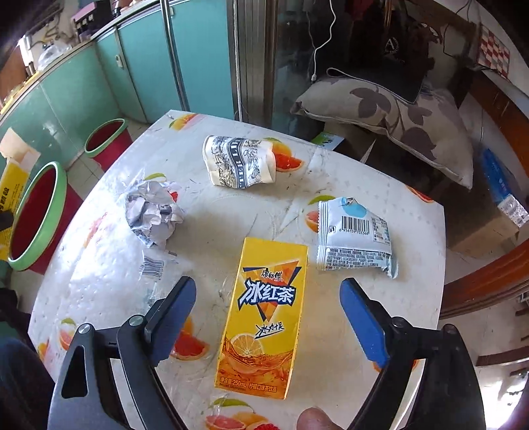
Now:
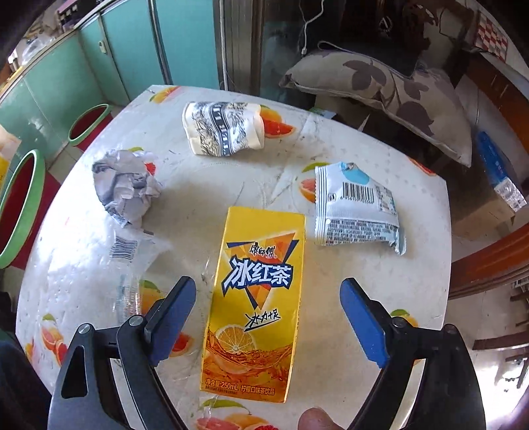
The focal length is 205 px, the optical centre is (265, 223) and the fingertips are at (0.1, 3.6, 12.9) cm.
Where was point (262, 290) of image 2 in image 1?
[270, 306]
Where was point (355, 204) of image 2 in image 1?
[352, 236]
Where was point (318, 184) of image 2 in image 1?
[321, 217]
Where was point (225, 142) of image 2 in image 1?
[241, 176]
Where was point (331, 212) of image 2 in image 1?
[331, 242]
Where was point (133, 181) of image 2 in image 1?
[160, 208]
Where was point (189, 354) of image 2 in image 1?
[205, 358]
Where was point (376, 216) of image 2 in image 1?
[370, 246]
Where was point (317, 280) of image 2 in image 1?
[317, 298]
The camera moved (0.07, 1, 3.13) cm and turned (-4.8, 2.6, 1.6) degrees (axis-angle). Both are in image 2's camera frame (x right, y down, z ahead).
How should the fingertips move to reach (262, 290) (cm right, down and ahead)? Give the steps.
In image 1: (270, 306)
Lens distortion: small
Corrected for the turn = (270, 306) rotated by (4.8, -2.6, -1.6) degrees = (263, 287)
Shift in y = 287 - 290 = -3 px, too small to triangulate
Estimated depth ≈ 12.1 cm
Right of the camera = (x - centre x) * depth / focal length = (262 - 265) * 12.1 / 205 = -0.2 cm
Down from the camera = (y - centre y) * depth / focal length = (290 - 223) * 12.1 / 205 = 4.0 cm
Offset = (right, down, depth) - fingertips = (-0.2, 4.0, 12.1) - (0.1, 3.6, 12.9) = (-0.3, 0.4, -0.8) cm
Is that point where the fingertips would close? yes
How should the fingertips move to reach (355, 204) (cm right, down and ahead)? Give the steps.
In image 1: (352, 236)
Lens distortion: small
Corrected for the turn = (352, 236) rotated by (4.8, -2.6, -1.6) degrees = (341, 216)
Shift in x = 341 - 355 = -14 px
Pixels from centre = 341 - 265 = 76 px
Depth = (focal length * move right - pixels from centre * move ahead) / shift = (205 * 0.07 - 76 * 3.13) / (-14) = (14.35 - 237.88) / (-14) = -223.53 / (-14) = 16.0 cm
Right of the camera ≈ 7.6 cm
Down from the camera ≈ -1.6 cm
Offset = (right, down, depth) - fingertips = (7.6, -1.6, 16.0) - (0.1, 3.6, 12.9) = (7.5, -5.2, 3.1) cm
Is that point where the fingertips would close? no
